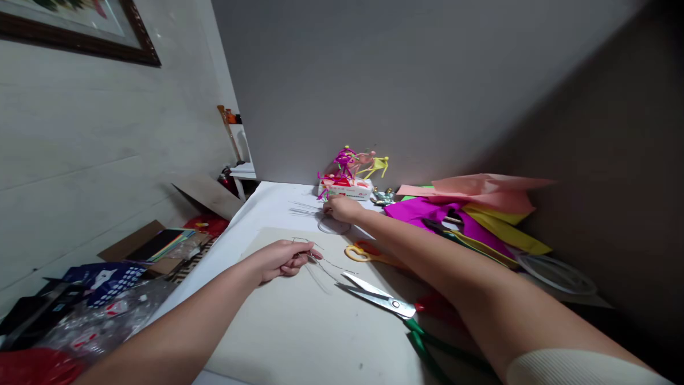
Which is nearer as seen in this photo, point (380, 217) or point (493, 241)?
point (380, 217)

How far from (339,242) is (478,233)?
32.6 centimetres

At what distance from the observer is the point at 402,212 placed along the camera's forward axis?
1.691 ft

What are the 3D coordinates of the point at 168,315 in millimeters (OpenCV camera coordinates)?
(-197, 188, 165)

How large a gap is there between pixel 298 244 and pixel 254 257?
78 mm

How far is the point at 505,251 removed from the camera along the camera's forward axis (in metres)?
0.434

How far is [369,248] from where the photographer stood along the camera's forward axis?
37.0 cm

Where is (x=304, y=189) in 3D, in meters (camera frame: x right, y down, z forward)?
(-0.138, -0.014, 0.637)

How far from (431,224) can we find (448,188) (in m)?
0.139

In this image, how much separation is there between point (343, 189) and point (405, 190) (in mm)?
198

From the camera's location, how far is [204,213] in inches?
52.95

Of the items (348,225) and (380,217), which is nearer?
(380,217)

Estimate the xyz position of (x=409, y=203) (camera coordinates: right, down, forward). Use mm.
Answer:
(183, 42, 539)

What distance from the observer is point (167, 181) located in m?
1.068

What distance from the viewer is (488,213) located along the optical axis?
19.27 inches

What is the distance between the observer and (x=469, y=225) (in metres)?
0.487

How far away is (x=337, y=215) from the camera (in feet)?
1.382

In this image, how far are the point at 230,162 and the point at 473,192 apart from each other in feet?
6.771

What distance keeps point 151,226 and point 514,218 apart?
174.1 centimetres

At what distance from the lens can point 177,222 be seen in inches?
45.14
